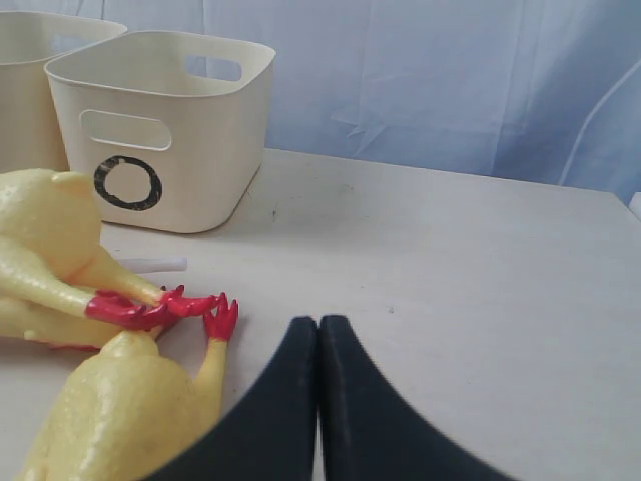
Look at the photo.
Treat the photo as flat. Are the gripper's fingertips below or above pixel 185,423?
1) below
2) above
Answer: 2
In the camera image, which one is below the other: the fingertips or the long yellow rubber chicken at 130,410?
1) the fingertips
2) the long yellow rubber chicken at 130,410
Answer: 2
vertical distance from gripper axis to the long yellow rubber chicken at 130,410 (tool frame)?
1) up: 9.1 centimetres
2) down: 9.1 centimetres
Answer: 2
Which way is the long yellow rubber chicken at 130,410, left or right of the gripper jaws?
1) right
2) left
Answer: 2
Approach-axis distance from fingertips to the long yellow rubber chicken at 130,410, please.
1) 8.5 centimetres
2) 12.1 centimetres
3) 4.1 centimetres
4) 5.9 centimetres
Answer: 1
